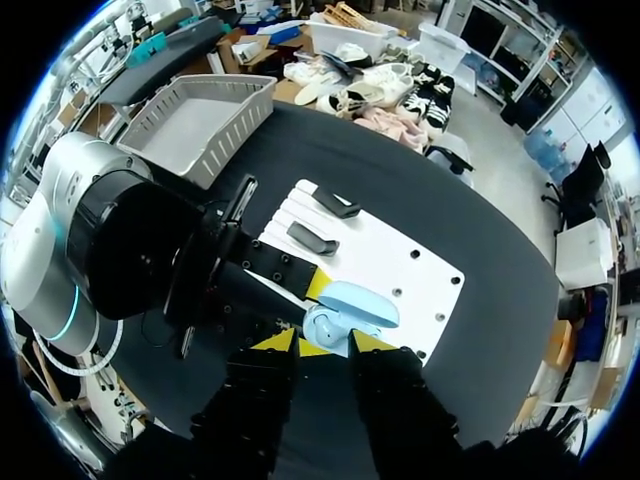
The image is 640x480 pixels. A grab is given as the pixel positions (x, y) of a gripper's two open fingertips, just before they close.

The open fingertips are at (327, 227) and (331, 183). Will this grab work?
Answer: Yes

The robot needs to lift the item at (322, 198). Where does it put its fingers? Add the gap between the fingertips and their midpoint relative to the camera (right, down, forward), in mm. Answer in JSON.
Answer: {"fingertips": [[327, 219], [342, 196]], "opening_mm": 42, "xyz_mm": [15, -60, 290]}

